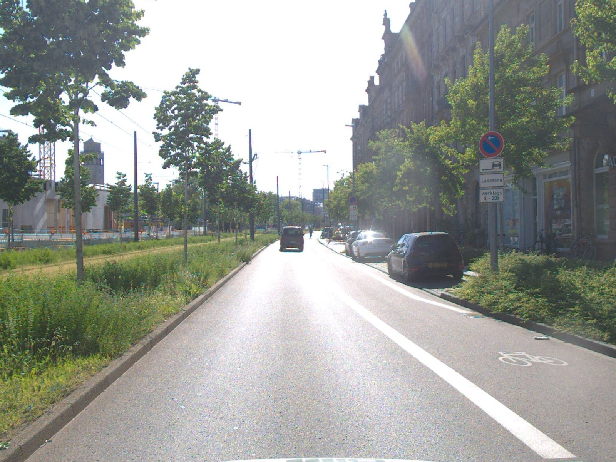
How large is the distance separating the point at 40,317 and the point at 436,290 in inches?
429

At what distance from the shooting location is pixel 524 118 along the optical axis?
65.5ft

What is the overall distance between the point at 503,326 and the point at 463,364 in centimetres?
330

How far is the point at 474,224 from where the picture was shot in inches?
1462

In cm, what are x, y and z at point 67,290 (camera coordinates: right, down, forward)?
(-312, 73, 806)

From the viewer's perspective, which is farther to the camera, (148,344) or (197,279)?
(197,279)

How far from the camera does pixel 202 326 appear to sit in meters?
10.0

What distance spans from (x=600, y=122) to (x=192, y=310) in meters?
16.5

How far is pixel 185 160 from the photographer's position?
20.1 metres

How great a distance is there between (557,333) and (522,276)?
2840mm

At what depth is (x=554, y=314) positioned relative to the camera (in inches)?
394

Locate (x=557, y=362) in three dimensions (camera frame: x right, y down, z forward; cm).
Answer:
(299, 150, 746)

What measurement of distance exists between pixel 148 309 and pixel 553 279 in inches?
271

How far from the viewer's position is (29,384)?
569 centimetres

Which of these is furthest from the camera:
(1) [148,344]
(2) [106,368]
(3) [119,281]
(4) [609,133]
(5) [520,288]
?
(4) [609,133]

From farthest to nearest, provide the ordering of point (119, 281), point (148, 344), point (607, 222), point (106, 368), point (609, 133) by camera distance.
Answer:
1. point (607, 222)
2. point (609, 133)
3. point (119, 281)
4. point (148, 344)
5. point (106, 368)

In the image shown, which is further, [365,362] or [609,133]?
[609,133]

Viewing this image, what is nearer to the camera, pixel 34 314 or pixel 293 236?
pixel 34 314

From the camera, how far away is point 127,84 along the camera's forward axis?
9.48 meters

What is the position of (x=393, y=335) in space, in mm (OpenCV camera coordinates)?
(1275, 1488, 9261)

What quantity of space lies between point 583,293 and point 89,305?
7.40 meters

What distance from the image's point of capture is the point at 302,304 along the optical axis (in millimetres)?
13043

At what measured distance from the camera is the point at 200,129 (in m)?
19.0
